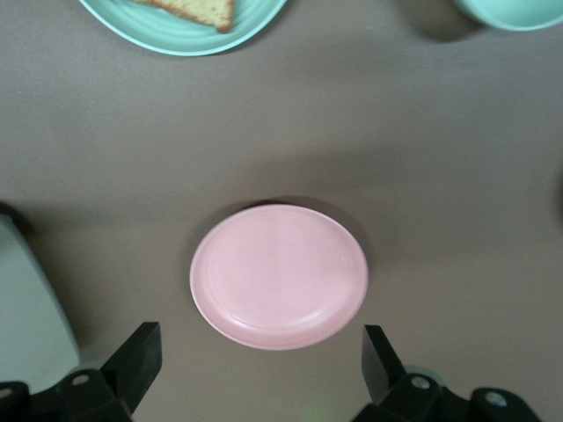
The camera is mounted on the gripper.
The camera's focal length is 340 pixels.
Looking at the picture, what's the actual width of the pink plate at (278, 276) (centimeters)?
20.0 cm

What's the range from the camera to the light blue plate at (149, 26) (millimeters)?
284 mm

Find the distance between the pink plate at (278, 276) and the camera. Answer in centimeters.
40.3 cm

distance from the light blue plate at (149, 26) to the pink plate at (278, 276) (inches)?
11.0 in

